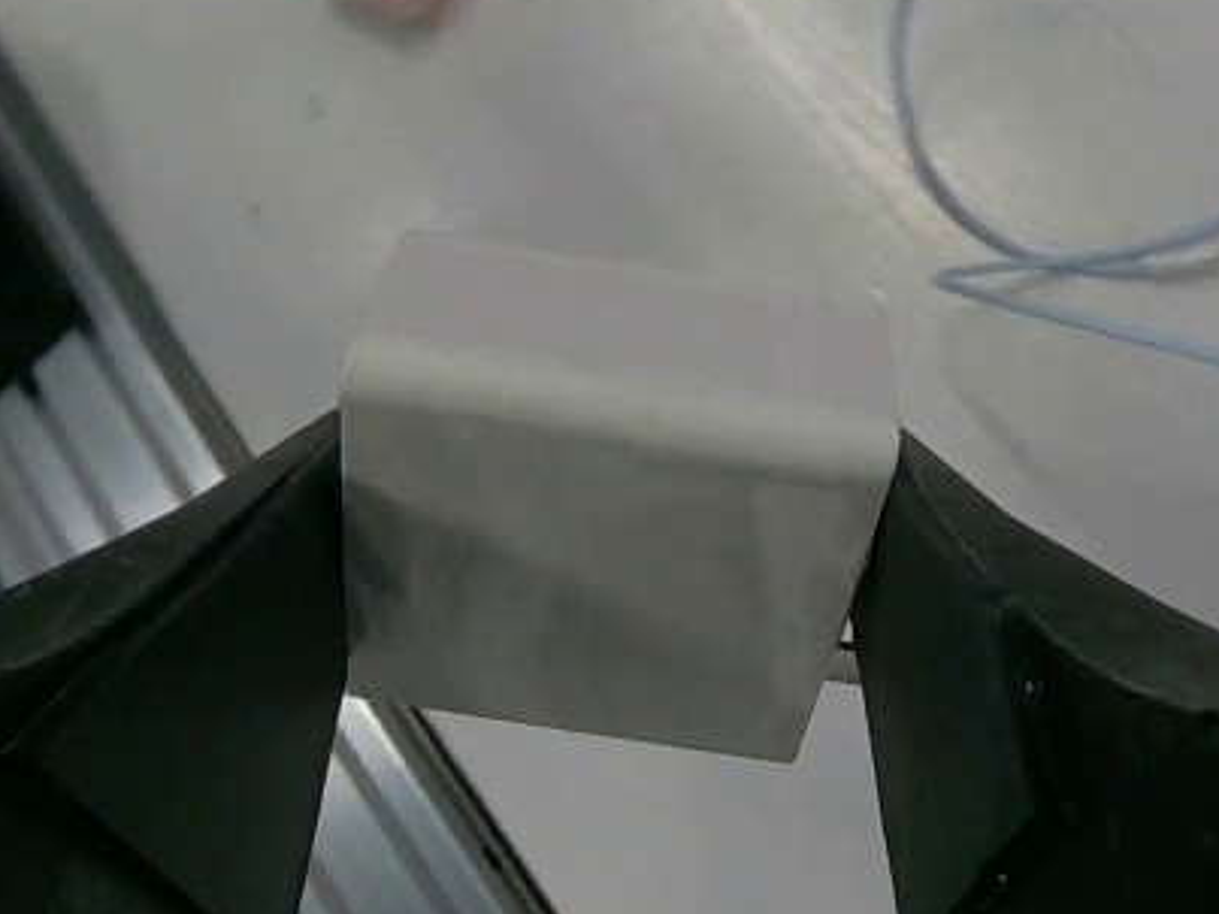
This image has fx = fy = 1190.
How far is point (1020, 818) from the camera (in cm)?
7.4
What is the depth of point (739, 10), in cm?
37.6
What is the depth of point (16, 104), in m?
0.445
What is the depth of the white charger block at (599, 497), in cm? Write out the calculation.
True span ≈ 5.4 cm
Endpoints: (343, 459), (870, 539)
Span in pixels = √((870 − 343)² + (539 − 459)²) = 533 px
Depth = focal length × true span / span in pixels = 1190 × 5.4 / 533 = 12.1 cm
